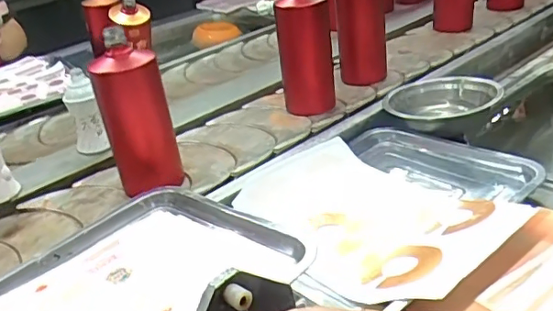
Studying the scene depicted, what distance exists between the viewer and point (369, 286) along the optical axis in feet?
1.729

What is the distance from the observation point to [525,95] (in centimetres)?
92.1

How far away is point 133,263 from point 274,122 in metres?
0.399

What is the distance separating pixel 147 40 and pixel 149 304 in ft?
2.490

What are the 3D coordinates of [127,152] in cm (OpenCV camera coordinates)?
(-19.4, -0.4, 70.0)

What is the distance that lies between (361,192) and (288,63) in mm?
316

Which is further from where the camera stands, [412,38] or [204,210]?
[412,38]

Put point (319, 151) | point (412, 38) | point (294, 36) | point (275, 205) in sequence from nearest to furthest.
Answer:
point (275, 205)
point (319, 151)
point (294, 36)
point (412, 38)

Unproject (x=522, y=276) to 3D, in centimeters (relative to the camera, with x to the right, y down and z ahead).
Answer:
(22.4, 11.0, 49.5)

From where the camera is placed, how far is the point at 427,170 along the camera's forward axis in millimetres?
707

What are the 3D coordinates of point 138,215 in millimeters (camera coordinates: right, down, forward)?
(-157, 68, 617)

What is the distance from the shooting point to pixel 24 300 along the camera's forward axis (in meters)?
0.511

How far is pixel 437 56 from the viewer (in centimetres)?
104.1

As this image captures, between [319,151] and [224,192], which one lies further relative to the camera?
[319,151]

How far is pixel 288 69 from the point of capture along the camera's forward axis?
912 mm

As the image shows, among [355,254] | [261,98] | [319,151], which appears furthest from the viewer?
[261,98]

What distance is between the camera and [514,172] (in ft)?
2.121

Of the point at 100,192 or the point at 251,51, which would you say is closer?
the point at 100,192

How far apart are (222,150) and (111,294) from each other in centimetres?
33.1

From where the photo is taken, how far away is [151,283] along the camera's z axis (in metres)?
0.510

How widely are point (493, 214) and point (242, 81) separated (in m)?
0.723

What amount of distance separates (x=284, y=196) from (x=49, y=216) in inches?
12.08

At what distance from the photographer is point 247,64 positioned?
1203 mm
